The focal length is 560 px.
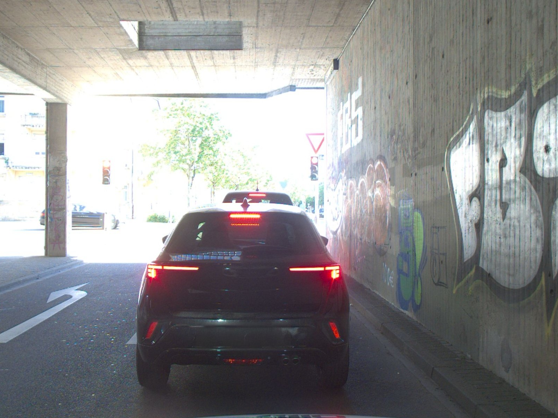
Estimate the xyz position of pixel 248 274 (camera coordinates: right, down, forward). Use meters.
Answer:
(-0.23, 0.47, 4.25)

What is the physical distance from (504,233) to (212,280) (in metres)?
2.57

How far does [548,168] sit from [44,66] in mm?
12305

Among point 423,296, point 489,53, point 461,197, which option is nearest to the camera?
point 489,53

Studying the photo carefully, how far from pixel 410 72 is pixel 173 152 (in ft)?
157

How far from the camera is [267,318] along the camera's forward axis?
4172 millimetres

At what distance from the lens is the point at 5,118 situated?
1836 inches

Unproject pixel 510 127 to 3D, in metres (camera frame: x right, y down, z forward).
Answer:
(1.97, -0.66, 4.82)

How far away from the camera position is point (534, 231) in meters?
4.42

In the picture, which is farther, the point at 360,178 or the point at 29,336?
the point at 360,178

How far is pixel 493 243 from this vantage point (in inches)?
206

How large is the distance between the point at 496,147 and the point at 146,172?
200ft

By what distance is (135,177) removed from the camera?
199 ft

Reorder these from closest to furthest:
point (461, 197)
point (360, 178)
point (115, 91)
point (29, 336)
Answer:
point (461, 197), point (29, 336), point (360, 178), point (115, 91)

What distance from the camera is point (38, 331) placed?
6.78 m

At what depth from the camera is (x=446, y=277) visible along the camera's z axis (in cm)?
629

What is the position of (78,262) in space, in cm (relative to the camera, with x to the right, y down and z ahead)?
(-508, 129, 1418)

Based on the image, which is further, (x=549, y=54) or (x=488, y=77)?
(x=488, y=77)

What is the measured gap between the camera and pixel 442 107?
21.3 ft

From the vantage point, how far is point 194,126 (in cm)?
5487

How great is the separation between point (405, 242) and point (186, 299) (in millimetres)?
4424

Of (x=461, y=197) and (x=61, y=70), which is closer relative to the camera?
(x=461, y=197)

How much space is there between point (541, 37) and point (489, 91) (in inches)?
37.4
